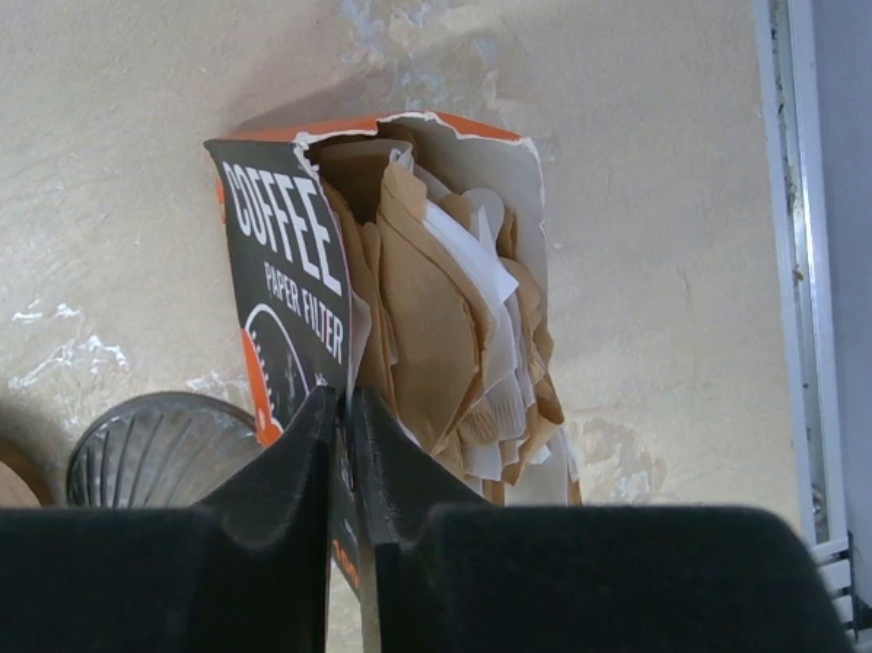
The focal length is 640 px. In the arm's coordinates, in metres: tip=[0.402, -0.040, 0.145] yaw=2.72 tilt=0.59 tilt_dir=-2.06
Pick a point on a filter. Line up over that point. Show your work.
Filter: pixel (168, 445)
Spot straight below the gripper: (332, 273)
Gap right in the image ≈ -0.077 m
Gap up in the image ≈ -0.080 m
Image right, in the arm's axes = (cos(yaw), sin(yaw)) = (cos(2.72), sin(2.72)) = (-0.912, 0.409)
Image up, in the arm's axes = (-sin(yaw), cos(yaw)) = (-0.409, -0.912)
Move = gap right × image right + gap up × image up = -0.077 × (-0.912, 0.409) + (-0.080) × (-0.409, -0.912) = (0.103, 0.041) m
New position = tip + move = (0.402, -0.040) + (0.103, 0.041) = (0.505, 0.001) m
Length of the move = √(0.103² + 0.041²) = 0.111 m
Lined up before moving (within 0.02 m)? 0.111 ≥ 0.02, so no
